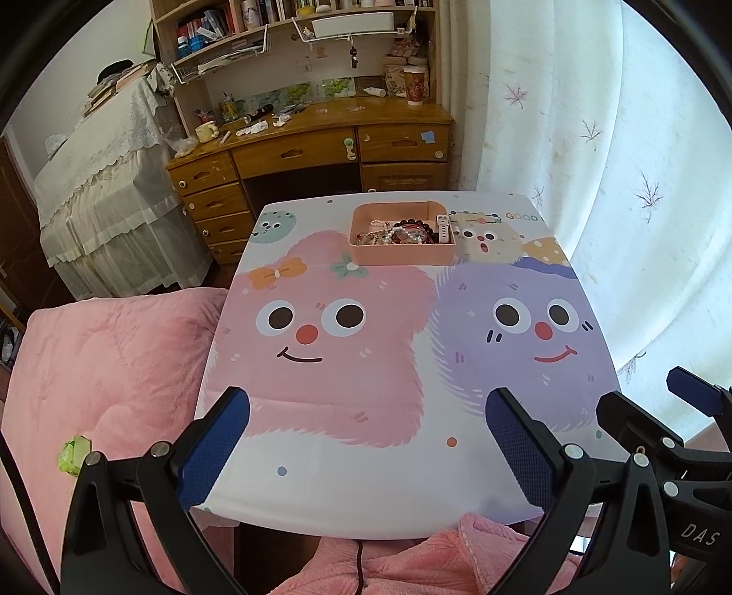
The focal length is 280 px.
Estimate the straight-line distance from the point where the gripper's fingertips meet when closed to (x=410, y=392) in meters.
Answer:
0.241

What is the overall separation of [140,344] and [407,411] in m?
0.716

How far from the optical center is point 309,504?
10.98 inches

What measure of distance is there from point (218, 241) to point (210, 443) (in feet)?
4.689

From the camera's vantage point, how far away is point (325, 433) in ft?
1.088

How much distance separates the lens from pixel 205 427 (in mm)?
77

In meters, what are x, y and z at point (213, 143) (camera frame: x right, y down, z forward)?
(-0.644, -0.713, 0.916)

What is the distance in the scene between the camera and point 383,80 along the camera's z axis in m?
1.044

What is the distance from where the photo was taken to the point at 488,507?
0.253 meters

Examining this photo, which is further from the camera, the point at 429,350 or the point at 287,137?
the point at 287,137

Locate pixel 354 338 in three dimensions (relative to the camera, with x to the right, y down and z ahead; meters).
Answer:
(-0.015, 0.041, 0.408)

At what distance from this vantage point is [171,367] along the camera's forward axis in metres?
0.563

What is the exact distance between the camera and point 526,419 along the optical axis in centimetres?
8.2

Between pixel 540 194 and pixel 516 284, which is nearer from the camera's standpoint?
pixel 516 284

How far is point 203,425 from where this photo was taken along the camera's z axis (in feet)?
0.256

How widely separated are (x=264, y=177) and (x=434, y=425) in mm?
1293

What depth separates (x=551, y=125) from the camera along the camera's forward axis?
1.257 ft

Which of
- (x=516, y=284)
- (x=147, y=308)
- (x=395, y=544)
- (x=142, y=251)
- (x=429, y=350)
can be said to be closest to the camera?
(x=395, y=544)

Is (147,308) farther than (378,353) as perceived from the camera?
Yes

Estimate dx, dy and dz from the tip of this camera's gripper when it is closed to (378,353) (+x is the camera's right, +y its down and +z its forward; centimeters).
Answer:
(2.0, 2.5, 26.1)

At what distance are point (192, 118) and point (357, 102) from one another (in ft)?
2.709

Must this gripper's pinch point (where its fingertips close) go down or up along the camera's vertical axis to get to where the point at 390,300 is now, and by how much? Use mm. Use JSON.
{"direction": "up", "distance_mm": 51}

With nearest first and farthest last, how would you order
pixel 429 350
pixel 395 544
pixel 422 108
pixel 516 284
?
pixel 395 544, pixel 429 350, pixel 516 284, pixel 422 108

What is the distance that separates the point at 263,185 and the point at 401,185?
64.6cm

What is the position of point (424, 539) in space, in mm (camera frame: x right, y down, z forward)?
(71, 272, 247)

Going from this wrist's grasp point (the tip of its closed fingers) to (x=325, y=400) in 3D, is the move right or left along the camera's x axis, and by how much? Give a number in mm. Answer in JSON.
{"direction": "left", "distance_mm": 51}

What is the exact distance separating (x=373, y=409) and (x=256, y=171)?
3.385 ft
